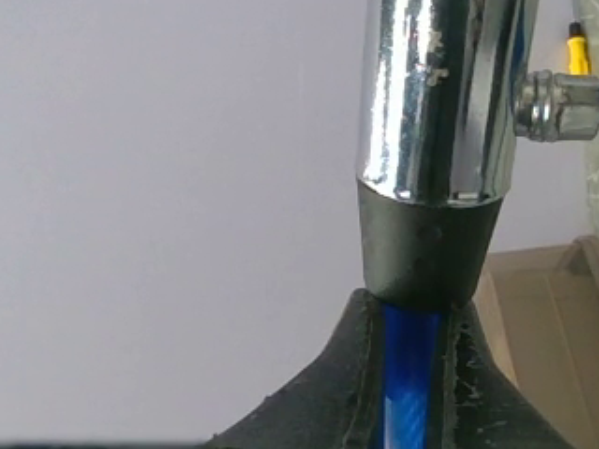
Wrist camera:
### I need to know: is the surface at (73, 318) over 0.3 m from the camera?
Yes.

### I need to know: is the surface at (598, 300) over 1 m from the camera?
No.

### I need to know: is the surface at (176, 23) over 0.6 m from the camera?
Yes.

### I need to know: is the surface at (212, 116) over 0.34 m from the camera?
Yes.

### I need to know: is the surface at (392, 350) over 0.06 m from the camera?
Yes.

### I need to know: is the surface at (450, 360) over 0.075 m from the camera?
Yes.

